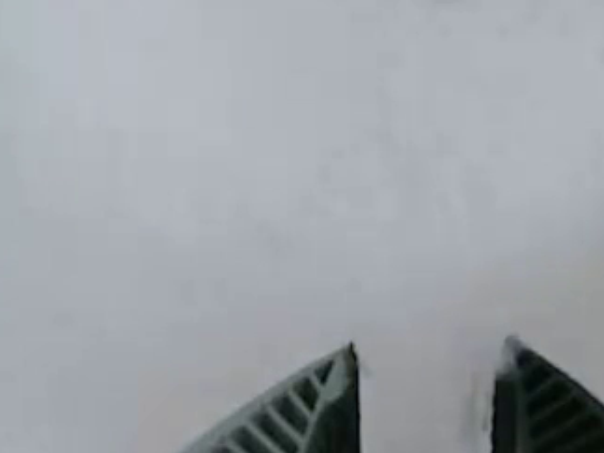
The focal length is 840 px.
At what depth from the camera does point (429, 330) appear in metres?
0.17

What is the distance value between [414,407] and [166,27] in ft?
0.33

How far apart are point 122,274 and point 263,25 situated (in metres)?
0.06

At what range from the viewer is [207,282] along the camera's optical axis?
0.593ft

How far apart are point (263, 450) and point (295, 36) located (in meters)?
0.11

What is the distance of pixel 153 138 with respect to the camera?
188mm

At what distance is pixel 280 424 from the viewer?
0.371ft

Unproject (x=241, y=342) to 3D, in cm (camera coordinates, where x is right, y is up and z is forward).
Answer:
(-1.2, -2.4, 17.7)

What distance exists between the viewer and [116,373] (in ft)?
0.59

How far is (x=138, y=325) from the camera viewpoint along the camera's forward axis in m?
0.18

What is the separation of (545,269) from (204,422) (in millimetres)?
77

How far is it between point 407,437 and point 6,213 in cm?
9.7

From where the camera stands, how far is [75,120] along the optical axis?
0.628 ft

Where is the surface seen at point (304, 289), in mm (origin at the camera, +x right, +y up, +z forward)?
(1, -13, 178)

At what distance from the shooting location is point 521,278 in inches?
6.82

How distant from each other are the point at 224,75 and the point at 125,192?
0.03 m

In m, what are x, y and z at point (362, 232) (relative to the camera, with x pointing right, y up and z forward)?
(0.013, -0.001, 0.179)

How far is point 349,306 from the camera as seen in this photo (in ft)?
0.58
